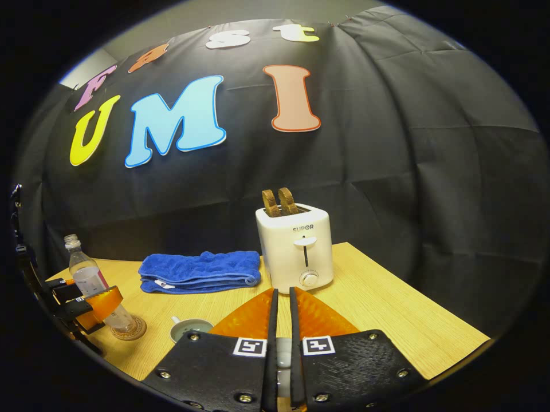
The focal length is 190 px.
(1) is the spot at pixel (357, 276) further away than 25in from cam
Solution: No.
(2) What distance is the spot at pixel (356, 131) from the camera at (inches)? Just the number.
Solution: 20.8
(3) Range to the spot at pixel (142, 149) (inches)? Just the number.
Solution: 17.5
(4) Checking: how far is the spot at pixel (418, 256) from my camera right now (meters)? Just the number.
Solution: 0.402
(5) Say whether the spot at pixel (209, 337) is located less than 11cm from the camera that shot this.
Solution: Yes.
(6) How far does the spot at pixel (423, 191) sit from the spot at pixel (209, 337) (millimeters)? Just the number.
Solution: 552
